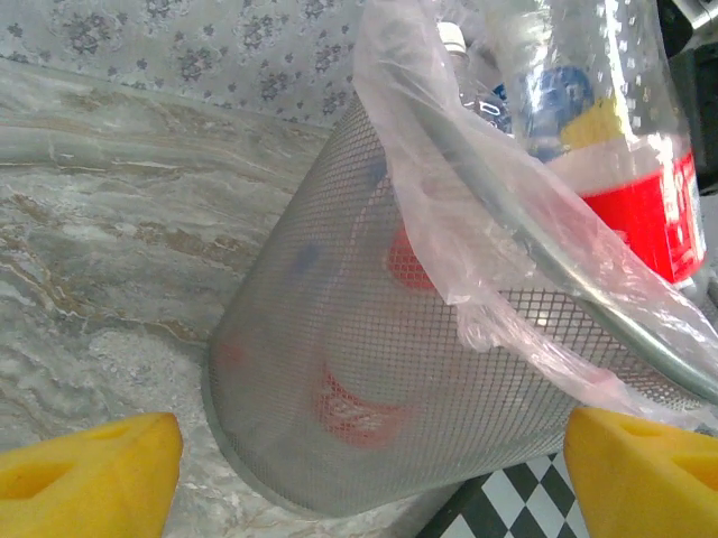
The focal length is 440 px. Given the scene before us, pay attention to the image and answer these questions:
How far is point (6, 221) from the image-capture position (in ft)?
1.066

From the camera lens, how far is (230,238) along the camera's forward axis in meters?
0.448

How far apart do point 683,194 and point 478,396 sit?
0.356 feet

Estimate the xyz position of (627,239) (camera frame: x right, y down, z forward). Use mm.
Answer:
(95, -11, 158)

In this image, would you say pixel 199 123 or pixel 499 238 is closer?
pixel 499 238

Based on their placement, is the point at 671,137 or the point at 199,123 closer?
the point at 671,137

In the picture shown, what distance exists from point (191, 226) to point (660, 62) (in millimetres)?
386

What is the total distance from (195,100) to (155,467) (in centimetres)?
56.2

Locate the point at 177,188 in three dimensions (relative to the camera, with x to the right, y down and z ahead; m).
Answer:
(-0.189, -0.082, 0.445)

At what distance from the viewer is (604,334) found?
0.459 feet

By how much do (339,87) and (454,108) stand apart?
594 mm

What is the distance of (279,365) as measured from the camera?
261mm

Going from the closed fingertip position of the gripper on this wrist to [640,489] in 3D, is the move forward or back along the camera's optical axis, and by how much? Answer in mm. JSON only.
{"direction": "back", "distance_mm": 25}

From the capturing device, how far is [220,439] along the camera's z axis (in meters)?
0.320

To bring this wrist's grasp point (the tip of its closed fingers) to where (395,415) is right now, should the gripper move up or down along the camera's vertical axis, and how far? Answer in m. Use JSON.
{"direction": "down", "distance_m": 0.035}

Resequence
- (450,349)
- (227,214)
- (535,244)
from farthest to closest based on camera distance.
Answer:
(227,214), (450,349), (535,244)

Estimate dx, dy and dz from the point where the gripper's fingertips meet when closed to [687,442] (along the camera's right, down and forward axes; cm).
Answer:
(5.2, -0.6, -2.1)

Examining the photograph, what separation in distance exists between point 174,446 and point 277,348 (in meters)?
0.170

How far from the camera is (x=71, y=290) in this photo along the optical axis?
322mm

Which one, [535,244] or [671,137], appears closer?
[535,244]

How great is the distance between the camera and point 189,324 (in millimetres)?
363

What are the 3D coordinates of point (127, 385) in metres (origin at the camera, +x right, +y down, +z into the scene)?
(-0.167, 0.081, 0.307)

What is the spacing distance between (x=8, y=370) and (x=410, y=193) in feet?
0.923

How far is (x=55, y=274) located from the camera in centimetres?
32.3

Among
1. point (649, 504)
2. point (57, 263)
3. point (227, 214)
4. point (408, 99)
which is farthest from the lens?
point (227, 214)

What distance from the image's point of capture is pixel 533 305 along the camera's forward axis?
5.60 inches

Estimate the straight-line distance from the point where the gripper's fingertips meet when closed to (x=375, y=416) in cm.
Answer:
13.2
